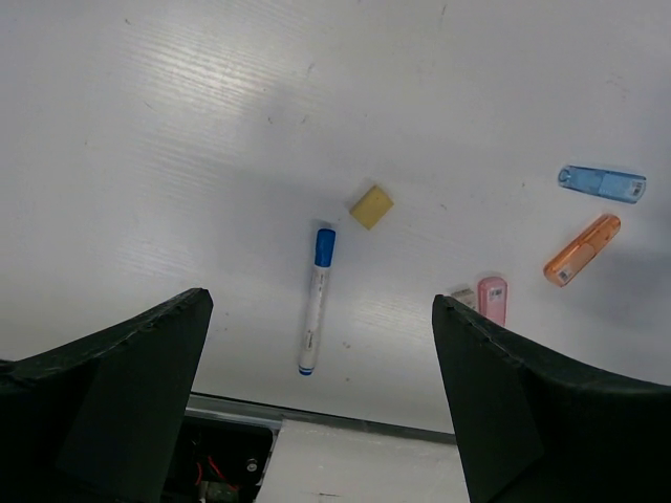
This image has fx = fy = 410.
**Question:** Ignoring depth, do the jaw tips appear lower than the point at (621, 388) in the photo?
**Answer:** no

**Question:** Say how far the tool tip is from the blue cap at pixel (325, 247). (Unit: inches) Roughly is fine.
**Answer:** 8

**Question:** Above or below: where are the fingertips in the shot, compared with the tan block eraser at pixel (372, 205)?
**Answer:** below

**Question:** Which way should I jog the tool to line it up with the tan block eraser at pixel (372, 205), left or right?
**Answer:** right

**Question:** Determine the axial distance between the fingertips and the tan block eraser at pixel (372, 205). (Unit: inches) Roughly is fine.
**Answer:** 7

